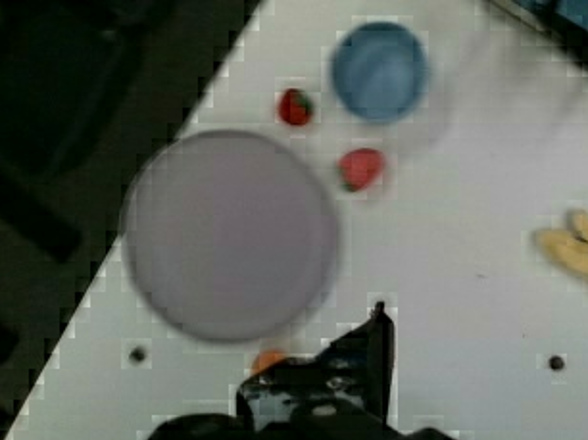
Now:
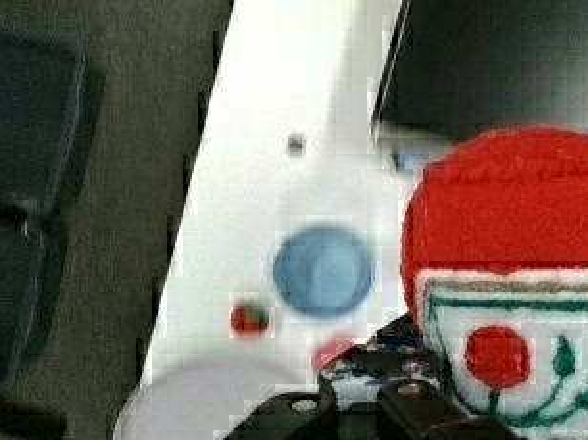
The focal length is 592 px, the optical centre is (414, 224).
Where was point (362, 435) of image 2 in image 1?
on the gripper
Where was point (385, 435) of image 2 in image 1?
on the gripper
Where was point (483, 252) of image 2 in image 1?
out of view
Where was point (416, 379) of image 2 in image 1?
on the gripper
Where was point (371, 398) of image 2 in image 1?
on the gripper
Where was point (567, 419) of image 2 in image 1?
out of view
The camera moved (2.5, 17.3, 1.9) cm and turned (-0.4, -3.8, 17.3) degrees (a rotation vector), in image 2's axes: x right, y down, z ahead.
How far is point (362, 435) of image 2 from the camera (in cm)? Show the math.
Same point in image 1: it moves with the camera, so can't triangulate
Depth ≈ 10.4 cm
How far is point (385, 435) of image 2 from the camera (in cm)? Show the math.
Same point in image 1: it moves with the camera, so can't triangulate
Depth ≈ 10.4 cm
